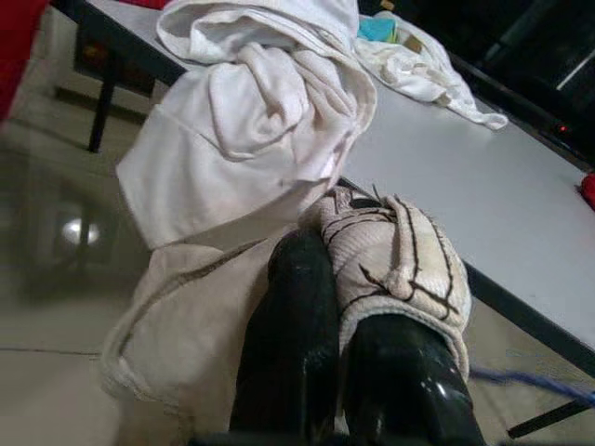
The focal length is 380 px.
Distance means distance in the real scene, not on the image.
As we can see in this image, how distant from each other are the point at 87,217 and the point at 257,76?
3.329 feet

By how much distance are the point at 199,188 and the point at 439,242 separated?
0.536ft

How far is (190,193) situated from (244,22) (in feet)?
0.405

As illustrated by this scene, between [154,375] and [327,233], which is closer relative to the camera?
[327,233]

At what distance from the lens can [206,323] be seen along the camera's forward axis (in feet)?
0.359

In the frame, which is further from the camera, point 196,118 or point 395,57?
point 395,57

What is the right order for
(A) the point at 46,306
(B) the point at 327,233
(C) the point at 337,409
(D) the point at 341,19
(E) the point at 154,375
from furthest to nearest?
(A) the point at 46,306, (D) the point at 341,19, (E) the point at 154,375, (B) the point at 327,233, (C) the point at 337,409

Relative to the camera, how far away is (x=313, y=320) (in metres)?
0.059

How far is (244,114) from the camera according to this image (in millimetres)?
216

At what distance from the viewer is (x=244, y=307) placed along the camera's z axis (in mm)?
104

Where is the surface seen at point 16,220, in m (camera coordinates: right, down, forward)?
(-0.716, -0.012, 0.952)

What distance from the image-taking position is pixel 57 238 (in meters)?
0.972

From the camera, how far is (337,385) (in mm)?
60

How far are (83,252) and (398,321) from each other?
1091mm

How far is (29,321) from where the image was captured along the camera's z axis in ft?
2.693

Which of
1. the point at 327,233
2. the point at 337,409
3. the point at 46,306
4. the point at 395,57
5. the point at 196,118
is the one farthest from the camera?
the point at 46,306

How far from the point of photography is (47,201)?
103.5 cm

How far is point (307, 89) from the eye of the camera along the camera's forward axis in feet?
0.806

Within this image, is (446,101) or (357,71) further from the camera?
(446,101)

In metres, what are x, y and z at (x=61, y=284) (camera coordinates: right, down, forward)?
(-0.568, 0.142, 0.900)

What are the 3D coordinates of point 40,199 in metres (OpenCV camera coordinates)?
(-0.708, -0.071, 1.028)

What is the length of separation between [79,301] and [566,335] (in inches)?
37.70

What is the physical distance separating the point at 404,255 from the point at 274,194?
0.147m
